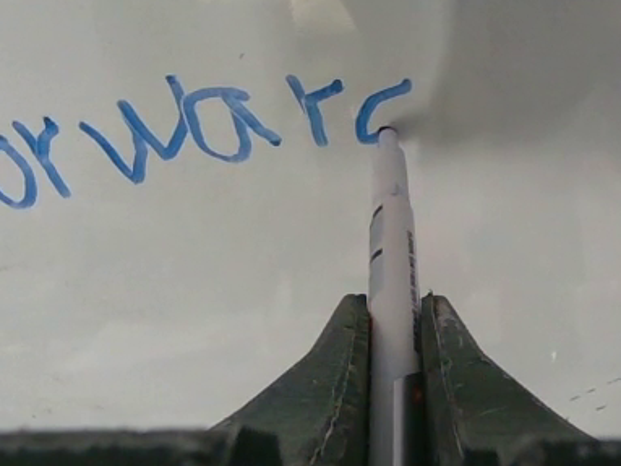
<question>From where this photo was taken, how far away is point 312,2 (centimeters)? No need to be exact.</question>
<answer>16 centimeters.</answer>
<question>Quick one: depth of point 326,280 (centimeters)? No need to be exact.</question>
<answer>23 centimeters.</answer>
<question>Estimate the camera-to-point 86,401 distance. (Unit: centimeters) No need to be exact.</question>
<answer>30 centimeters.</answer>
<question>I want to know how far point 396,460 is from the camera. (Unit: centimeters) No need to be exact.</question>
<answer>10 centimeters.</answer>
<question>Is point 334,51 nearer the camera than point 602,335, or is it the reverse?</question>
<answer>Point 334,51.</answer>
